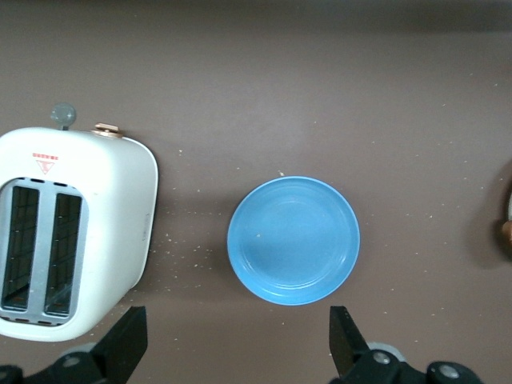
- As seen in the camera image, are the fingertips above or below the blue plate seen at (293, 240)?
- below
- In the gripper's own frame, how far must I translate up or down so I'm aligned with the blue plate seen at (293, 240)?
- down: 3.5 cm
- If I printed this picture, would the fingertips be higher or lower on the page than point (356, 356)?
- higher
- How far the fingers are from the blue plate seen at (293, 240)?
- 32.4 cm
